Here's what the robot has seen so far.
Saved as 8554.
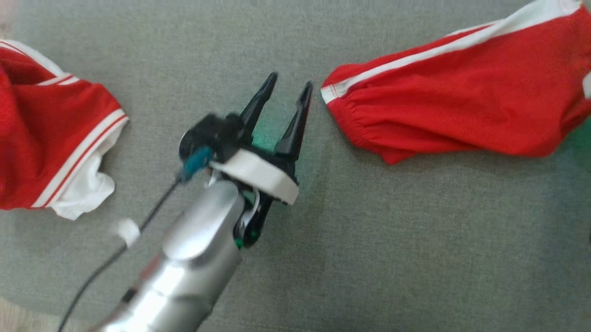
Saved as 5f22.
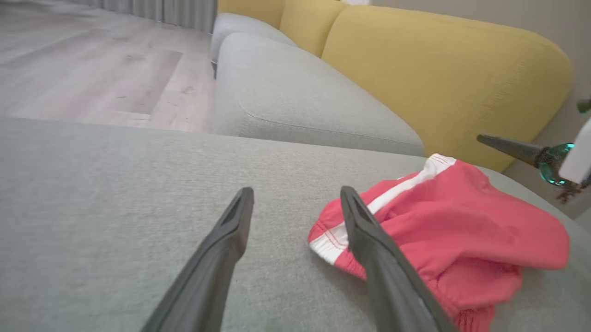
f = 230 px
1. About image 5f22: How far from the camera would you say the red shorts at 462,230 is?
17.9 cm
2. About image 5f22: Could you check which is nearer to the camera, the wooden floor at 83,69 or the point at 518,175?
the point at 518,175
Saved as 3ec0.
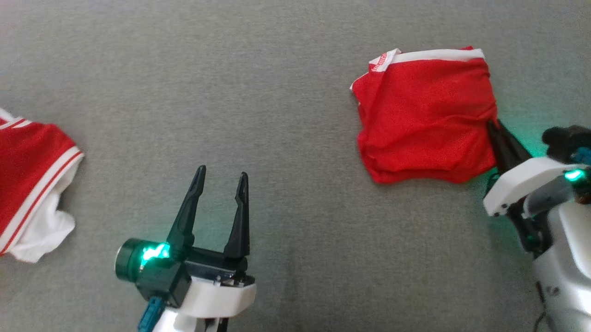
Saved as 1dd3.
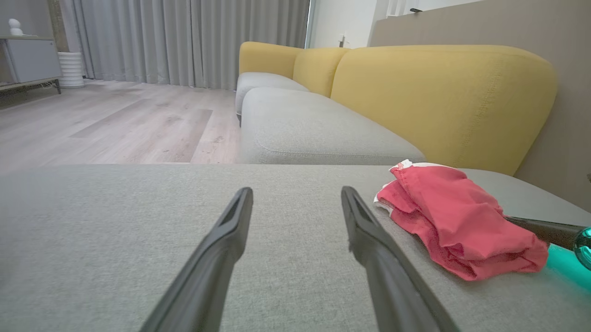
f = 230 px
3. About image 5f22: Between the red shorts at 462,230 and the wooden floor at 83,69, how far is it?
168.2 cm
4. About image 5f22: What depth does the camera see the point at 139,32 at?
197.4 cm
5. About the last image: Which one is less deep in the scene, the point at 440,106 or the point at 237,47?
the point at 440,106
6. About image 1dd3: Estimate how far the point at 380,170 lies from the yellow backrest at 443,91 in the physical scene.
49.7 cm
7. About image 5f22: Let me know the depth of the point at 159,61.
152.2 cm
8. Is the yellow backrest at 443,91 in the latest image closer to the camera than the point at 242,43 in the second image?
yes
